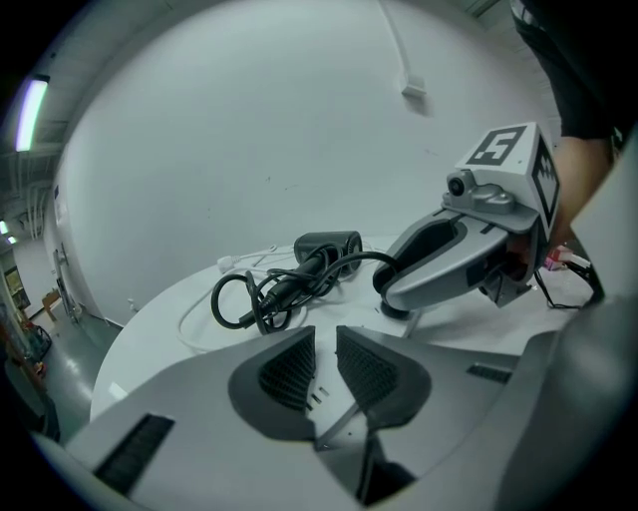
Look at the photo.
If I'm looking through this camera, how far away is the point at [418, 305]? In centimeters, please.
Its depth is about 9.5 cm.
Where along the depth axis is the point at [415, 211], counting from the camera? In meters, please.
That's 0.497 m.
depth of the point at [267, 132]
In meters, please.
0.394 m from the camera.
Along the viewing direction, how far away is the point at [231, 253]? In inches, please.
It's roughly 21.0 in from the lens.
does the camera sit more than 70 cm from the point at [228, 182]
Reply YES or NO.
NO
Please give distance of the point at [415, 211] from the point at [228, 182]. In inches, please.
Somewhere around 26.8 in.
